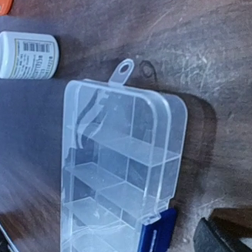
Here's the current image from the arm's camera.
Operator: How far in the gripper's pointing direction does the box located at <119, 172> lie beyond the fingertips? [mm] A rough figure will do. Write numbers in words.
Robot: forty-seven millimetres
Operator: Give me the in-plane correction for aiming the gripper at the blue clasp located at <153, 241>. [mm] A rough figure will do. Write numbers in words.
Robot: twenty-five millimetres right, nine millimetres down
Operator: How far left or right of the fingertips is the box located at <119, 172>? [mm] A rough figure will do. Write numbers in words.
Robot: thirteen millimetres right
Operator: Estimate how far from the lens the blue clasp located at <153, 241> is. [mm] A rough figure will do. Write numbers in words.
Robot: one hundred millimetres
